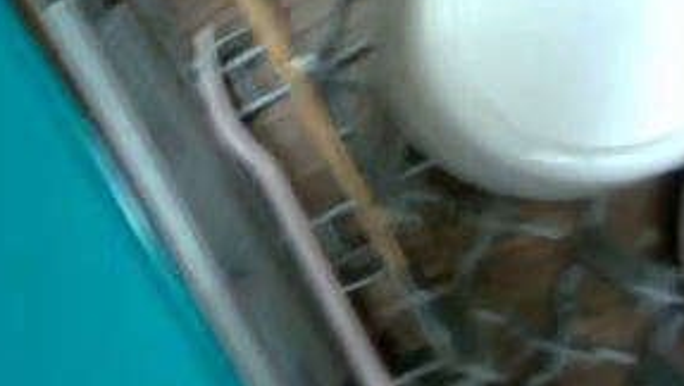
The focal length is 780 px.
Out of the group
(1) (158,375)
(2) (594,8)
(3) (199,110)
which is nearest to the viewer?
(2) (594,8)

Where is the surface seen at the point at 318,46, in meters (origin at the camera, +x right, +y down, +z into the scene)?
(-0.010, -0.058, 0.309)

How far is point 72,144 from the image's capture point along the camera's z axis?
1.065ft

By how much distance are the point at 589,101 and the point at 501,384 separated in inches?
5.57

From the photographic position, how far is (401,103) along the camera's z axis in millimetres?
260

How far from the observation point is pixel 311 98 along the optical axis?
12.10 inches

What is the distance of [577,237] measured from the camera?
12.38 inches

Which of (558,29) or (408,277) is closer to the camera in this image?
(558,29)

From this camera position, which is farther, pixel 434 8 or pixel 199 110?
pixel 199 110

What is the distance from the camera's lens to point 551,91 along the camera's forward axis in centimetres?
22.6

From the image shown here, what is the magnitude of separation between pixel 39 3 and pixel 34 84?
109mm

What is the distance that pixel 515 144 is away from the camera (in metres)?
0.230

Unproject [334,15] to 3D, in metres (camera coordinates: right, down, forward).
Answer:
(-0.004, -0.070, 0.310)

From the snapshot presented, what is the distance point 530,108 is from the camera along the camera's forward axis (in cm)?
22.7

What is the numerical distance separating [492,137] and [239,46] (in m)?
0.119

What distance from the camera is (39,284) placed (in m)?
0.335

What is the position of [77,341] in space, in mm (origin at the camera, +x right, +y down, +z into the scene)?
(-119, 68, 338)

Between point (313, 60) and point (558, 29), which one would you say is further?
point (313, 60)

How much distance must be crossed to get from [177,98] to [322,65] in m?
0.062

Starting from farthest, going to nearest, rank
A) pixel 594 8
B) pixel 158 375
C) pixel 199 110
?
pixel 158 375 → pixel 199 110 → pixel 594 8

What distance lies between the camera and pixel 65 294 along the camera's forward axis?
0.335 m

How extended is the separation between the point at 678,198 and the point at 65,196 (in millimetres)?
241

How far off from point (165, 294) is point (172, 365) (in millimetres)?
33
